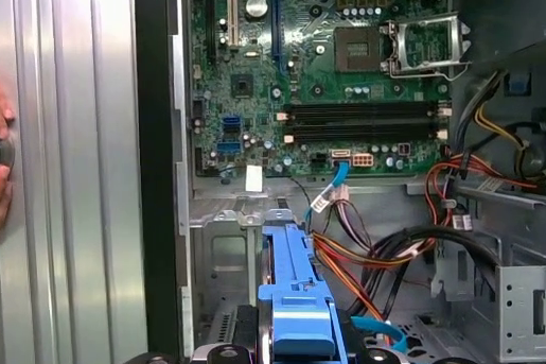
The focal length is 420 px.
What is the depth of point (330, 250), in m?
0.361
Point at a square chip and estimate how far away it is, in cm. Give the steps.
Position in the image: (357, 45)
Opposite edges: (335, 49), (379, 49)
Span in the image = 379 - 335 = 44 px
Real span: about 4.1 cm
Depth = focal length * real span / span in the image = 420 * 4.1 / 44 = 39.1 cm
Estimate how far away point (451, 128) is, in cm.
40.2
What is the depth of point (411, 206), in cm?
41.3
